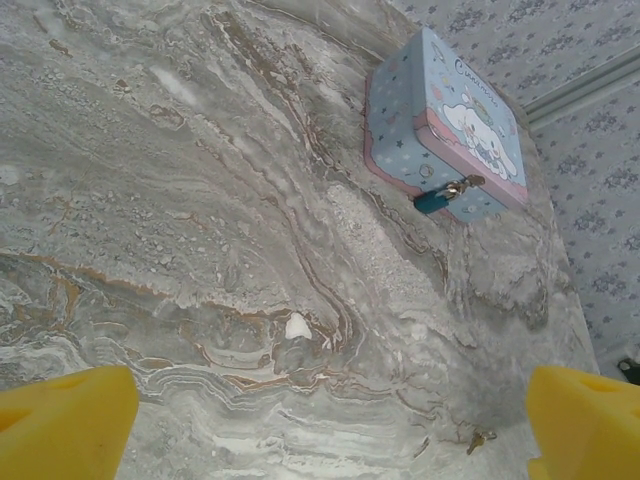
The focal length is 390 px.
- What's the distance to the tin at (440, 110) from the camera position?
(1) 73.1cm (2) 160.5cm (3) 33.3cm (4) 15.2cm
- 3
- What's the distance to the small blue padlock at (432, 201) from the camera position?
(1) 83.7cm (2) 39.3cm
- 2
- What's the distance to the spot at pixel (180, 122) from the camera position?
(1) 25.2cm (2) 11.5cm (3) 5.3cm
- 1
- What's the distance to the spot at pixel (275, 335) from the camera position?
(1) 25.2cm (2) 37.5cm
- 1
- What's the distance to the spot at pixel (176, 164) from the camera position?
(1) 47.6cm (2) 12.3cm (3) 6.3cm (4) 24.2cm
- 4
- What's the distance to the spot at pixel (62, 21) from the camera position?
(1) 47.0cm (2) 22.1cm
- 2
